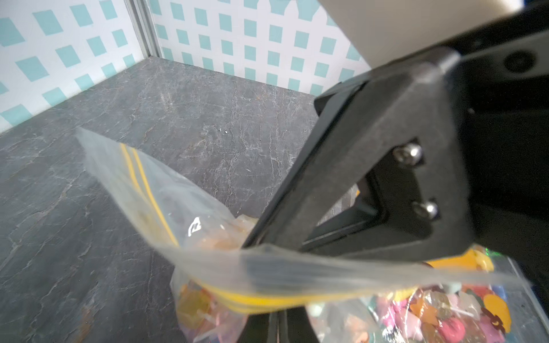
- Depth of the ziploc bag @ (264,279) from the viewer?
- 2.8 inches
